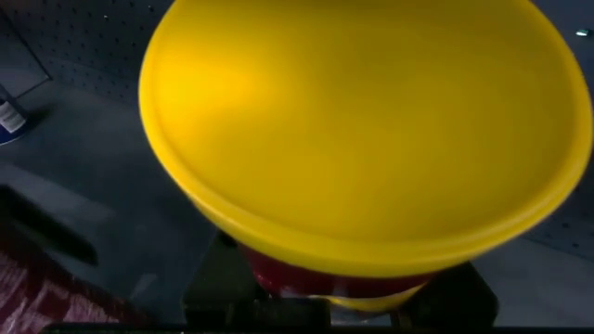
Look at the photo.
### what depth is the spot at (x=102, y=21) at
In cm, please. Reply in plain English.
Roughly 35.4cm.

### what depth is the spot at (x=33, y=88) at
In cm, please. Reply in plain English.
Roughly 46.7cm.

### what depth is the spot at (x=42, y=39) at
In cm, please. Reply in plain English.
Roughly 42.4cm.

